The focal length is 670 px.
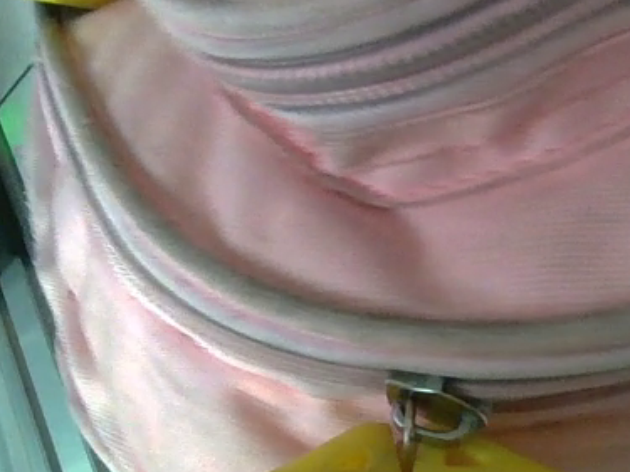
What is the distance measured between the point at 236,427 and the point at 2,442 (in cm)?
35.2

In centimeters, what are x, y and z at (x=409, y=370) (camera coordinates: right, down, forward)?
(1.2, 1.7, 8.5)

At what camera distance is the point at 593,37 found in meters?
0.082

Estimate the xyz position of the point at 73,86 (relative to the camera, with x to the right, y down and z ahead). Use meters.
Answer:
(-0.046, -0.029, 0.131)

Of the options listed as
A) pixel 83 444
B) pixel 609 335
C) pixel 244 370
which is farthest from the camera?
pixel 83 444

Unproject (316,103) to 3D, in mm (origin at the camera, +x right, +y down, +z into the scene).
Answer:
(0, -19, 93)

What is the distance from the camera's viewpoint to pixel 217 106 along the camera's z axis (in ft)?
0.366

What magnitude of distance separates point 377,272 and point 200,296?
2.6cm

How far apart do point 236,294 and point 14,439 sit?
35.8cm

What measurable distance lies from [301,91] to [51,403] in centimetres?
34.5

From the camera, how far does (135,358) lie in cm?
12.0

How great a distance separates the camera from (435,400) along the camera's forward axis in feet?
0.281

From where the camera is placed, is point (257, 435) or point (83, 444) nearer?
point (257, 435)

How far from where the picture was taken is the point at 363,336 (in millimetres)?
86

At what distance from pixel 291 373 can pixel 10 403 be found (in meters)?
0.363

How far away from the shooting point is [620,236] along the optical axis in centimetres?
8.1

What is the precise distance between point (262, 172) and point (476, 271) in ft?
0.117

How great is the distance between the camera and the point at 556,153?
0.292ft

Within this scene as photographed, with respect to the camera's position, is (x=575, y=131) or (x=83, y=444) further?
(x=83, y=444)

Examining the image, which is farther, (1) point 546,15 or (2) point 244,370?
(2) point 244,370

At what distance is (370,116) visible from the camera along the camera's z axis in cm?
9.2

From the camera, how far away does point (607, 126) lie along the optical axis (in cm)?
8.7

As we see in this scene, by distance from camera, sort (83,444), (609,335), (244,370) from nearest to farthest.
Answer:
(609,335)
(244,370)
(83,444)
